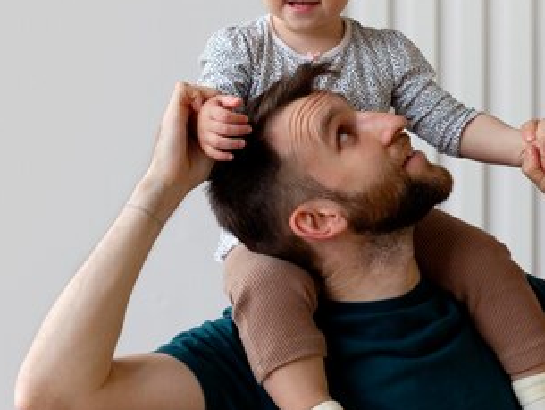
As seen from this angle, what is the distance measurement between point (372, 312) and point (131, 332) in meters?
1.39

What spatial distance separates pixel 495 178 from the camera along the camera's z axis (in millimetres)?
3233

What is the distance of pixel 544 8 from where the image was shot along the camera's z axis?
3267 millimetres

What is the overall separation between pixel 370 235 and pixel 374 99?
0.87 ft

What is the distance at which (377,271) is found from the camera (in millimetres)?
1828

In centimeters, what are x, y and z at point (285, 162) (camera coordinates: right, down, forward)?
(1, -5, 180)

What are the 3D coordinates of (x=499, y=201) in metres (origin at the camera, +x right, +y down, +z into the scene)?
(0.47, -0.01, 3.24)

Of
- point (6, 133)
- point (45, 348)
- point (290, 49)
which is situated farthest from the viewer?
point (6, 133)

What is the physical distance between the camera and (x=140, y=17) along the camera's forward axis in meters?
3.10

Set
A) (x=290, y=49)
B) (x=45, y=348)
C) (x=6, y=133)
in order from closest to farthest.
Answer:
(x=45, y=348)
(x=290, y=49)
(x=6, y=133)

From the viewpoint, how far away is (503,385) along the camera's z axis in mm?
1844

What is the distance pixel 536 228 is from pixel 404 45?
4.26 ft

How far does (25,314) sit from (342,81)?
1.28m

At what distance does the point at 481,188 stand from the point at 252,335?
5.05ft

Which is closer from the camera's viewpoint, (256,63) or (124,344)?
(256,63)

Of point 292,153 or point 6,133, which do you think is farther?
point 6,133

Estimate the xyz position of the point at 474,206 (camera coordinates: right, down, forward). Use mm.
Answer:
(412, 4, 3208)

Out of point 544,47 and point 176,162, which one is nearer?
point 176,162

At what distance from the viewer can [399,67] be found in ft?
6.66

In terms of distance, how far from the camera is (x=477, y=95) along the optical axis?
10.5ft

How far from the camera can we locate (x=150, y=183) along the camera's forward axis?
1.71 metres

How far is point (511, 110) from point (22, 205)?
1.00m

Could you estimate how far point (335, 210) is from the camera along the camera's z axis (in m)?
1.78
